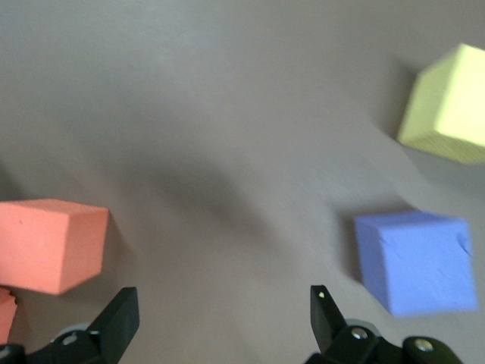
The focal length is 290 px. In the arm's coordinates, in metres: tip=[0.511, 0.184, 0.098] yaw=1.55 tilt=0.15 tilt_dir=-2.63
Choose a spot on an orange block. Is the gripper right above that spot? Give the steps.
Orange block: at (51, 238)
Going straight down, the gripper lands at: (240, 250)
Offset right in the image ≈ -0.135 m
Offset up in the image ≈ 0.022 m
Image right, in the arm's axes = (cos(yaw), sin(yaw)) = (cos(1.55), sin(1.55)) = (0.021, 1.000)
Image up, in the arm's axes = (-sin(yaw), cos(yaw)) = (-1.000, 0.021)
Move = offset right × image right + offset up × image up = -0.135 × (0.021, 1.000) + 0.022 × (-1.000, 0.021) = (-0.025, -0.135) m
Goal = tip + move = (0.511, 0.184) + (-0.025, -0.135) = (0.486, 0.049) m
Length of the move = √((-0.025)² + (-0.135)²) = 0.137 m
Lined up (within 0.02 m)? 0.137 ≥ 0.02, so no
